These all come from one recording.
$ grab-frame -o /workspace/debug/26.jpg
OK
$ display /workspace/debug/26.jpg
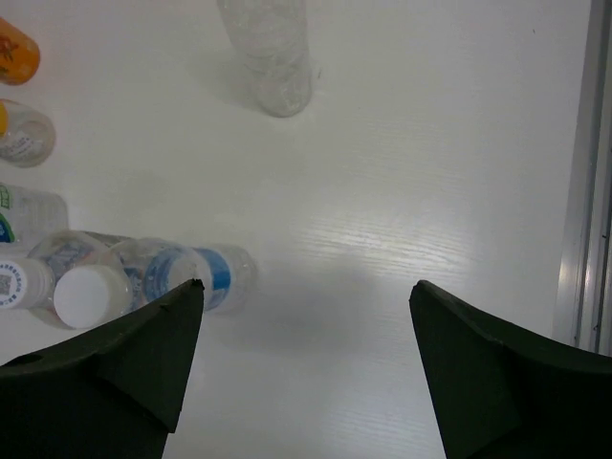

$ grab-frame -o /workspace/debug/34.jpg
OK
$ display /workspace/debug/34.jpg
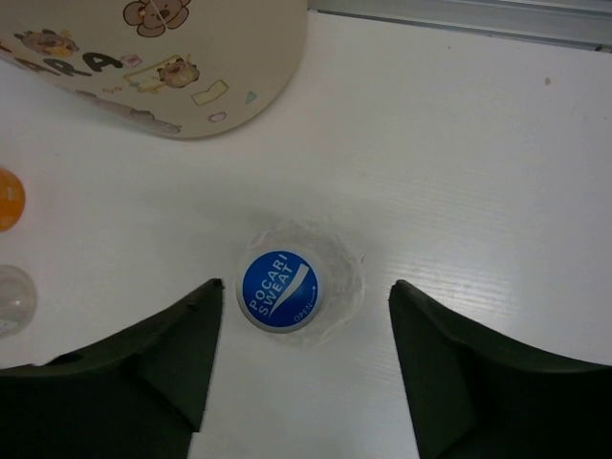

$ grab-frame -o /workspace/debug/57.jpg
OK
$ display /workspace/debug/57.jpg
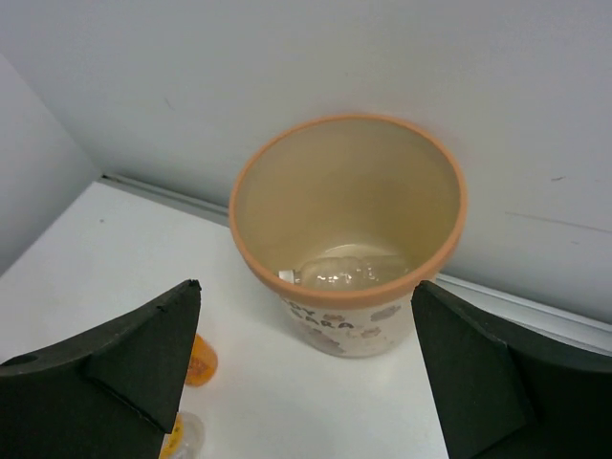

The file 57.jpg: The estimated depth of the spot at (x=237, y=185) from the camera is forty-one centimetres.
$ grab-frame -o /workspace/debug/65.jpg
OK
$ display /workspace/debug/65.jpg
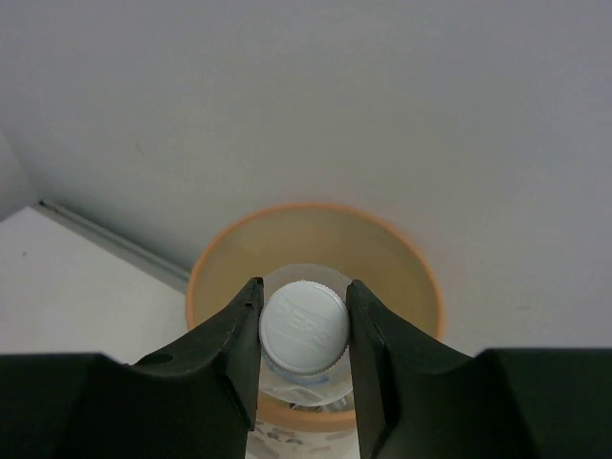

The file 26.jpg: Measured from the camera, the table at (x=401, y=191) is thirty-nine centimetres away.
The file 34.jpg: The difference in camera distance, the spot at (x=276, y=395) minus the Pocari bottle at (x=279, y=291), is twenty-one centimetres.
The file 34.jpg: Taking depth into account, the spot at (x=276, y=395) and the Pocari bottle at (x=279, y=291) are twenty-four centimetres apart.
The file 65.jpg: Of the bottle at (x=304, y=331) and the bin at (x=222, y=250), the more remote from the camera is the bin.
